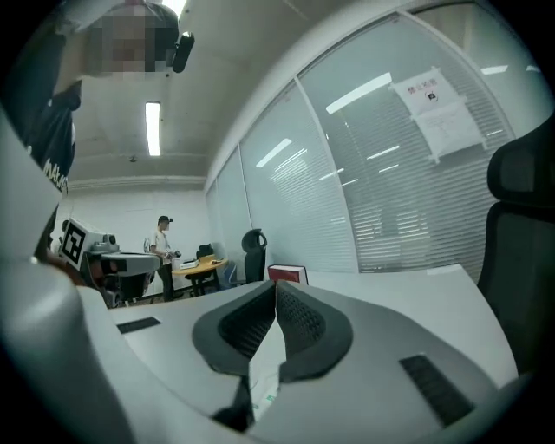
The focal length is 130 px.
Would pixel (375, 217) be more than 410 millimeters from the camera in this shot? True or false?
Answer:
True.
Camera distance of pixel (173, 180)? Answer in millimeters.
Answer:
About 2730 millimeters.
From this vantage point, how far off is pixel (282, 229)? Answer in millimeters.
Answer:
About 1159 millimeters.
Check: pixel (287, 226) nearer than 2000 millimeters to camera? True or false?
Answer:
True.
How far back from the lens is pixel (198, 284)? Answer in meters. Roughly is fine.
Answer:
About 2.31 meters.
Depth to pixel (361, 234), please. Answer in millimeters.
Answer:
About 669 millimeters.
